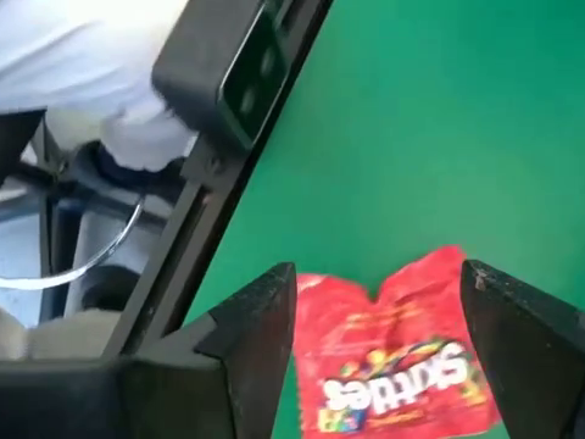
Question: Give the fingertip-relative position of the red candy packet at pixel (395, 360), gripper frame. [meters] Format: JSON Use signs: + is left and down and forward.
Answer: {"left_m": -0.011, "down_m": 0.049, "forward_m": 0.027}

